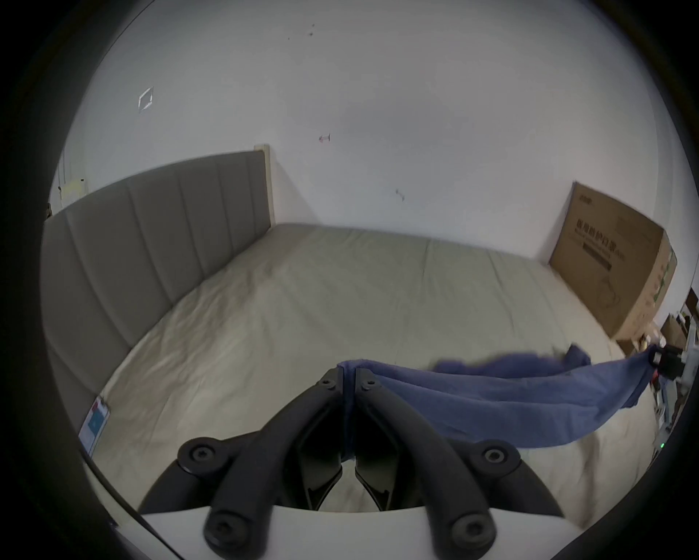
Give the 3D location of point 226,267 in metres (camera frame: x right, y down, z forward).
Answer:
(-0.403, -0.044, 0.598)

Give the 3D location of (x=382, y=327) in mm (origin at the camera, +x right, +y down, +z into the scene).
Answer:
(67, 96, 412)

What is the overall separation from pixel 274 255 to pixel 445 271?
22.09 inches

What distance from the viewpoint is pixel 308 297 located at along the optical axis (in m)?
0.482

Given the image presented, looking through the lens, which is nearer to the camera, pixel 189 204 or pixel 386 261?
pixel 189 204

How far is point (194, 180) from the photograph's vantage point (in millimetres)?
421

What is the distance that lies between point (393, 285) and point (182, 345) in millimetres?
524

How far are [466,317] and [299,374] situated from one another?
394 millimetres

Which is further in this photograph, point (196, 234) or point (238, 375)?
point (196, 234)

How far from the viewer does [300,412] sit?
0.222 feet

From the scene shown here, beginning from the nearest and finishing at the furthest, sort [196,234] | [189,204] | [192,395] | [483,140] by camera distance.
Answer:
[192,395] → [189,204] → [196,234] → [483,140]

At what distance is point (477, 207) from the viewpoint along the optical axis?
0.767 meters

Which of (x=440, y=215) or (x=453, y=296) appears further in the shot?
(x=440, y=215)

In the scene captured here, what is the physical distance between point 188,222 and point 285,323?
395mm

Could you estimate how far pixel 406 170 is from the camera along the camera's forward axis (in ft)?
2.456

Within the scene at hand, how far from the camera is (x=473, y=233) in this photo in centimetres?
83.6

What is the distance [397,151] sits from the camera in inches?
27.99

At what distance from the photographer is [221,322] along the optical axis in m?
0.394

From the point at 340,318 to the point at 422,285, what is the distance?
25.8 centimetres

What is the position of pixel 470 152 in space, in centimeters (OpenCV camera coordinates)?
(49.3, -52.3, 64.6)

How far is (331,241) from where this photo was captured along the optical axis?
76.8cm

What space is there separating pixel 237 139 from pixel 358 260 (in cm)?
84.0

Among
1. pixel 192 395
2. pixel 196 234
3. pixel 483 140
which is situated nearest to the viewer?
pixel 192 395
